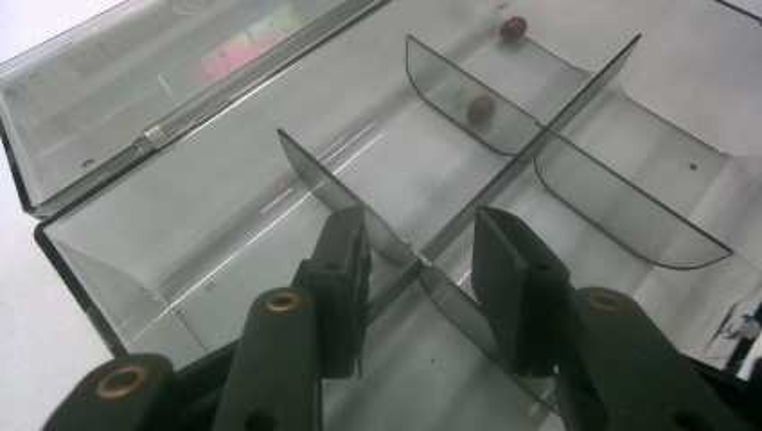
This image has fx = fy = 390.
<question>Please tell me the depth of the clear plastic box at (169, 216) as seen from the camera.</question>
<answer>134 mm.</answer>
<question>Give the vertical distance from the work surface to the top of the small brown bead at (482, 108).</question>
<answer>19 mm.</answer>
